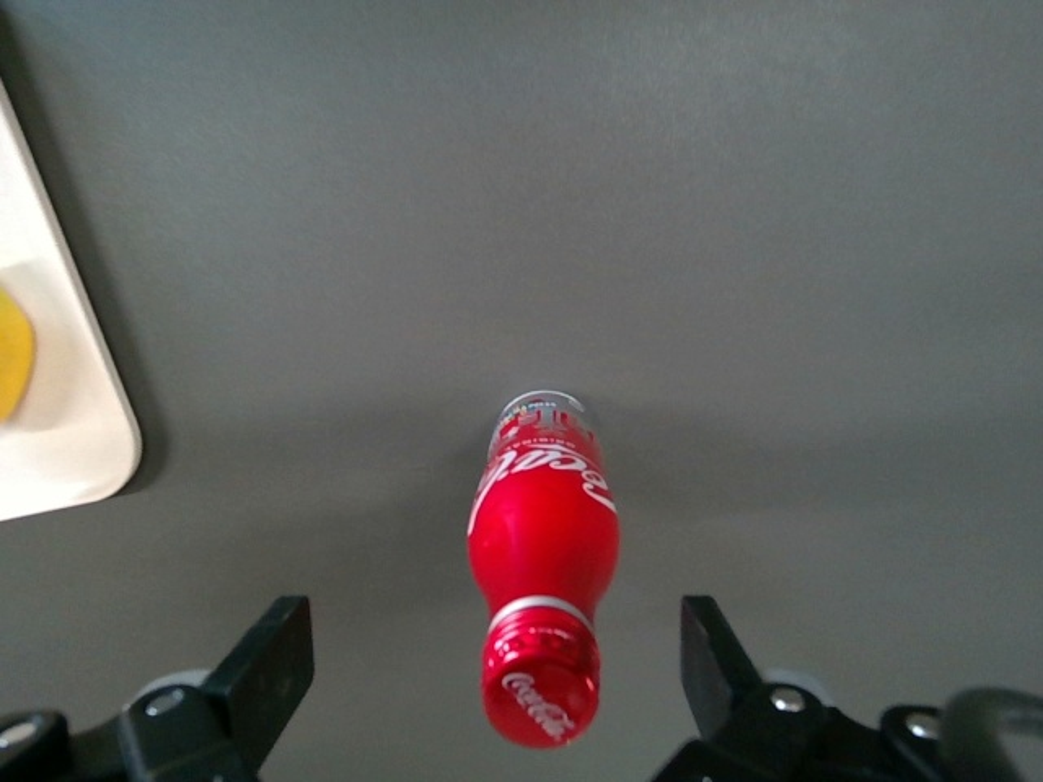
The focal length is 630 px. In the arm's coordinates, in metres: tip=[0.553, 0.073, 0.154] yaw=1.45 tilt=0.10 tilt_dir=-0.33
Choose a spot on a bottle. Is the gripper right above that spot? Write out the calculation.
Bottle: at (545, 538)
Going straight down, the gripper lands at: (489, 607)
Offset right in the image ≈ 0.015 m
Offset up in the image ≈ 0.013 m
Image right, in the arm's axes = (cos(yaw), sin(yaw)) = (cos(1.45), sin(1.45)) = (0.121, 0.993)
Image up, in the arm's axes = (-sin(yaw), cos(yaw)) = (-0.993, 0.121)
Move = offset right * image right + offset up * image up = 0.015 * (0.121, 0.993) + 0.013 * (-0.993, 0.121) = (-0.011, 0.016) m
Target = tip + move = (0.553, 0.073) + (-0.011, 0.016) = (0.542, 0.089) m
Distance to move = sqrt((-0.011)^2 + 0.016^2) = 0.019 m
Lined up (within 0.02 m)? 0.019 < 0.02, so yes
